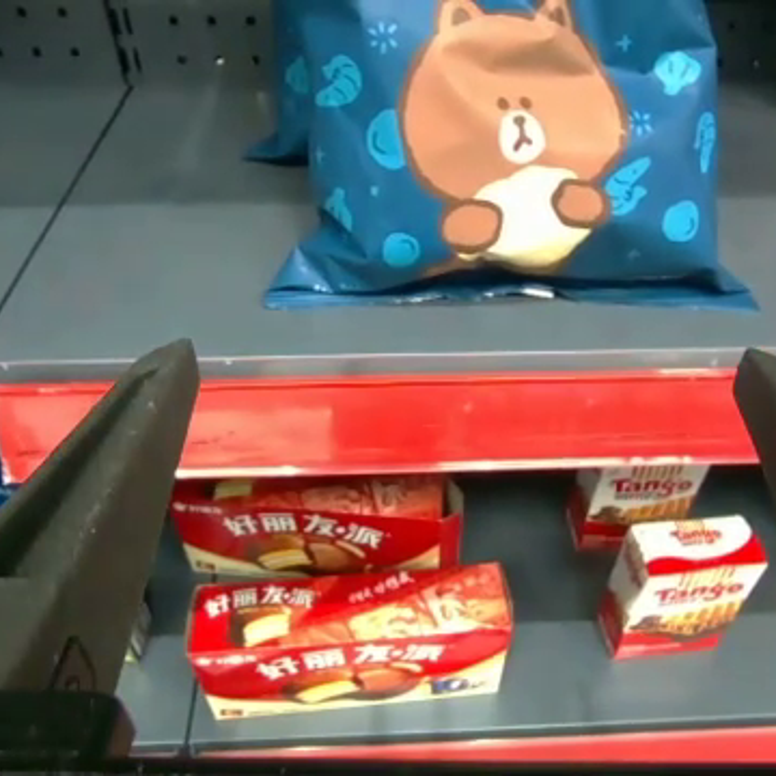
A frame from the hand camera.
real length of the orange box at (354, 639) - 0.245 m
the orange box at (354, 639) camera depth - 0.538 m
